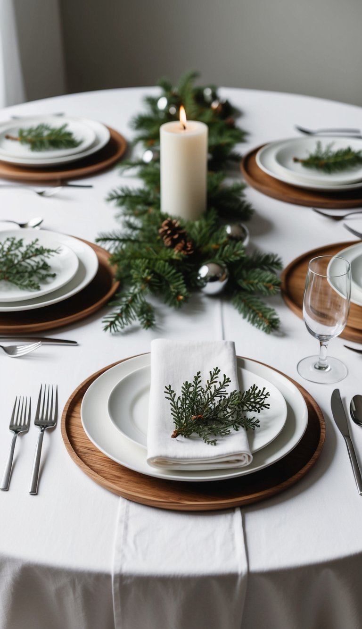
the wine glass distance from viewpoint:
123.0cm
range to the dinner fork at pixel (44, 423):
117.2cm
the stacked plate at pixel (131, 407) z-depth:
116.9cm
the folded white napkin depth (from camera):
112.9cm
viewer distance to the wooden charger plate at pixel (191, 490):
107.9cm
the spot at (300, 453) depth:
112.8cm
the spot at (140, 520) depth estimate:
105.2cm
